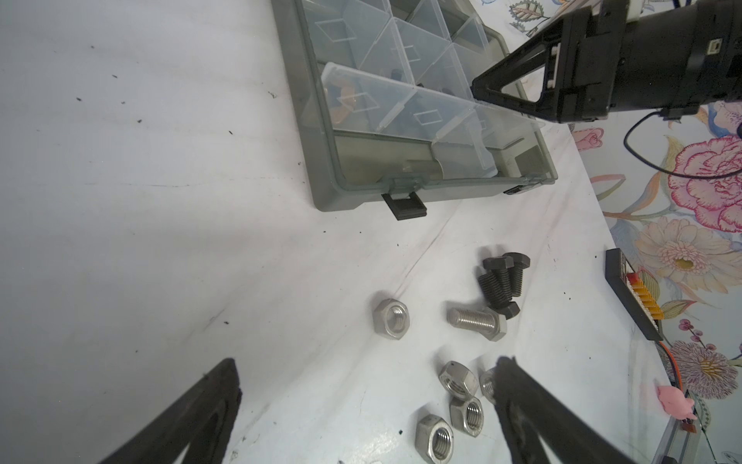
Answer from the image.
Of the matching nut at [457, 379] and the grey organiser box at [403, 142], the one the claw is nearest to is the matching nut.
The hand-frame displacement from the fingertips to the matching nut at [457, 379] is 67mm right, 91mm down and 60mm forward.
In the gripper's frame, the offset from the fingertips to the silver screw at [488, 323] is 105mm right, 81mm down and 101mm forward.
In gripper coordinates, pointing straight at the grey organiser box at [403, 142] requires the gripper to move up.
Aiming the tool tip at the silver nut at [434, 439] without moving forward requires 46mm right and 112mm down.
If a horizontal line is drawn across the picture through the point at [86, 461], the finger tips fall above it.
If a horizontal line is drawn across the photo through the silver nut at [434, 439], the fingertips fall above it.
